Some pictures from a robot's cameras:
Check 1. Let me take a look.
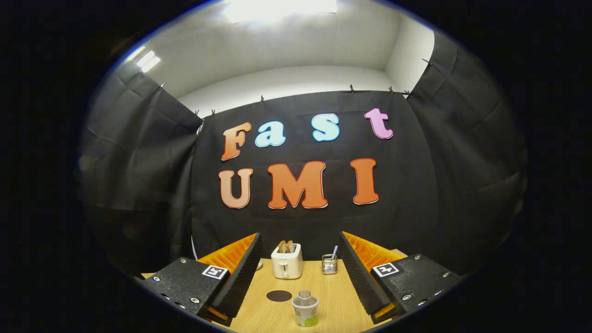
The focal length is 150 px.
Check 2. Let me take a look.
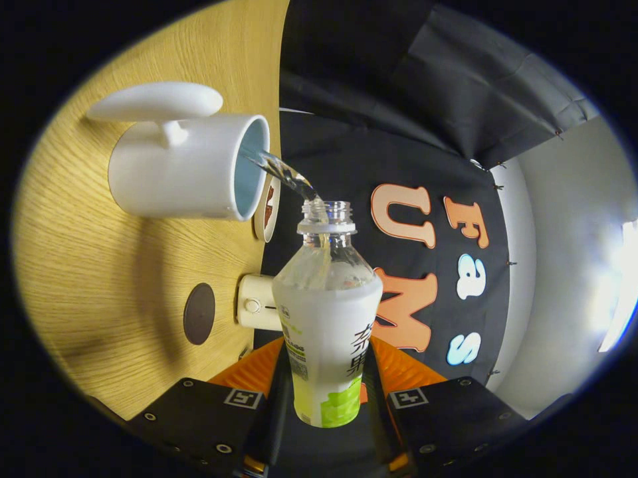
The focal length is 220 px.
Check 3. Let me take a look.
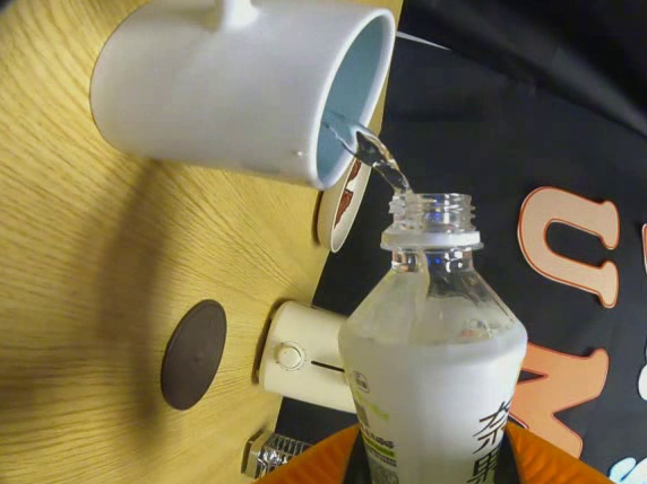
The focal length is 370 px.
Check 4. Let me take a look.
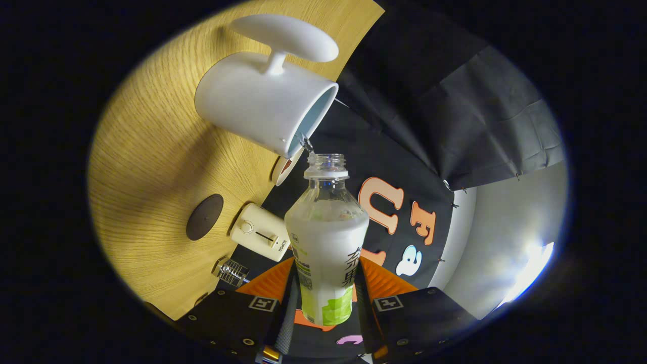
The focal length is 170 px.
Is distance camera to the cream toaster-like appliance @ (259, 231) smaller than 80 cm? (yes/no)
yes
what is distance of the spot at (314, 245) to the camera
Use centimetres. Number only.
9.0
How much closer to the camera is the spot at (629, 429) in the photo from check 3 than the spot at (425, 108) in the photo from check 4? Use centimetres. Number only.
16.2
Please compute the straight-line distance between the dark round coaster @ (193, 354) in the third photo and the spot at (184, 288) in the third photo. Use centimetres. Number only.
5.8
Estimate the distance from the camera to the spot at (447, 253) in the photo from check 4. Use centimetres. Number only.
109.2
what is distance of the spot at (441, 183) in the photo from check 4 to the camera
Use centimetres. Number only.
115.1
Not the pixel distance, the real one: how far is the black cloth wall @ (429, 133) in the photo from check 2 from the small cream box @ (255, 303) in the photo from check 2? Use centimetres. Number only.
111.1
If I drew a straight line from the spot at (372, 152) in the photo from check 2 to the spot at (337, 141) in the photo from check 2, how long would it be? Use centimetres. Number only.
16.0
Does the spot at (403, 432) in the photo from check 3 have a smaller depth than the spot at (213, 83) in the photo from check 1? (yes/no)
yes
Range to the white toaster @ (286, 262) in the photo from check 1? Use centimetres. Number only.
49.9
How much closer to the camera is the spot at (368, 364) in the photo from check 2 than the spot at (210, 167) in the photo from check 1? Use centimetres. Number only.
91.3
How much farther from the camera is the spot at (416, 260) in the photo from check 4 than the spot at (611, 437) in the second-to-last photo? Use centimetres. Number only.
32.0
